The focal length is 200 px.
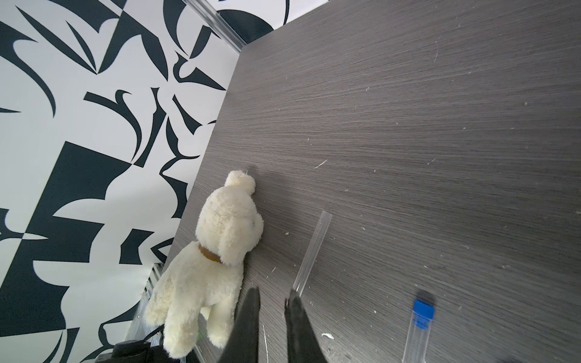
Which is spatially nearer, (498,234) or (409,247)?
(498,234)

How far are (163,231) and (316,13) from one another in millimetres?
691

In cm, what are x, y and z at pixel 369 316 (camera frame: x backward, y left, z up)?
(-22.1, -9.8, -13.5)

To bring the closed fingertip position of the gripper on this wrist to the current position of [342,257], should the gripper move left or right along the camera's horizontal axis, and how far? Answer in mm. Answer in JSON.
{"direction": "right", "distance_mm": 79}

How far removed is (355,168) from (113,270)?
0.676 meters

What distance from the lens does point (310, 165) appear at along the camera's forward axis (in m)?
0.336

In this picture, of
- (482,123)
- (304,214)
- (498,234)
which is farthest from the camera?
(304,214)

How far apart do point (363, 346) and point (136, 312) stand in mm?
694

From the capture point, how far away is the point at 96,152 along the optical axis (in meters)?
0.502

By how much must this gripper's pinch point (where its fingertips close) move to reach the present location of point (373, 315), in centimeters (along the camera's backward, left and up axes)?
(-12.3, -10.0, -8.2)

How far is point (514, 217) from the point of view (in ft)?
0.564

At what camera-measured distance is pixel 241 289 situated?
1.183ft

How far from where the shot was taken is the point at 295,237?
316 millimetres

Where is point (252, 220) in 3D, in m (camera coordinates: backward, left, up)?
(-0.323, 0.044, -0.054)

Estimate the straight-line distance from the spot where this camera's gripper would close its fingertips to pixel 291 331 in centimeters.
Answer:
2.0

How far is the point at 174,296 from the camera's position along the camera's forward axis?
11.77 inches

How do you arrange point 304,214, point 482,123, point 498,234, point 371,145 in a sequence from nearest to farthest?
point 498,234
point 482,123
point 371,145
point 304,214

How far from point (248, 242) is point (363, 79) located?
0.974 feet

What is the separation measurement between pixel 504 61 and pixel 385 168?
14.7cm

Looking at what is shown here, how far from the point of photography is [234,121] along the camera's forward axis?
0.565 metres

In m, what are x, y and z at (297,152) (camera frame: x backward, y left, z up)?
(-0.367, -0.031, 0.052)

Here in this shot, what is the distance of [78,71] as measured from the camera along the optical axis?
460 millimetres

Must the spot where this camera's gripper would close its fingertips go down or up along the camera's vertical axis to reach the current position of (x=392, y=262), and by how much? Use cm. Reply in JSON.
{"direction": "down", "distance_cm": 2.9}

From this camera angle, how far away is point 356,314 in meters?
0.230

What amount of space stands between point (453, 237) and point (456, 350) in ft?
0.288

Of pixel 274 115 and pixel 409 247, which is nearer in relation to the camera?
pixel 409 247
